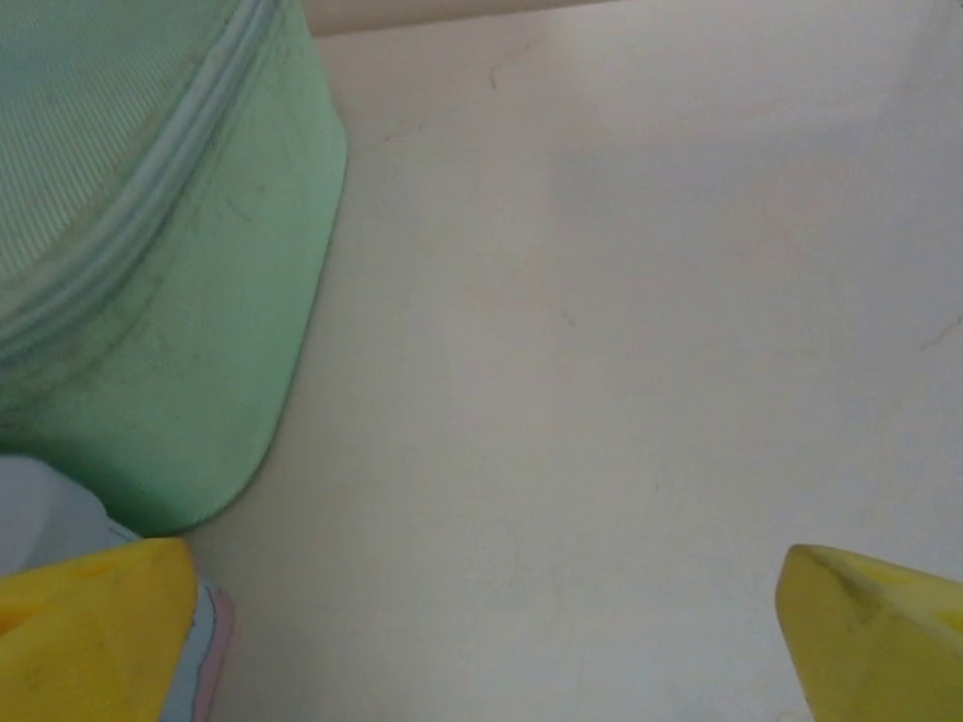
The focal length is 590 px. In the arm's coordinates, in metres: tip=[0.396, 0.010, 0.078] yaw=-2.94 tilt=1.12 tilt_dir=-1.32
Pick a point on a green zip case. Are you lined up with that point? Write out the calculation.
Green zip case: pixel (136, 256)
Going straight down, the gripper lands at: (512, 659)
Offset right in the picture ~ -0.079 m
Offset up in the picture ~ 0.069 m
Picture right, in the arm's axes = (cos(yaw), sin(yaw)) = (cos(-2.94), sin(-2.94)) = (-0.980, -0.200)
Picture up, in the arm's axes = (-sin(yaw), cos(yaw)) = (0.200, -0.980)
Move = offset right * picture right + offset up * picture up = -0.079 * (-0.980, -0.200) + 0.069 * (0.200, -0.980) = (0.091, -0.052) m
Goal = tip + move = (0.396, 0.010) + (0.091, -0.052) = (0.487, -0.042) m
Length of the move = sqrt(0.091**2 + (-0.052)**2) = 0.105 m
Lined up (within 0.02 m)? 0.105 >= 0.02, so no
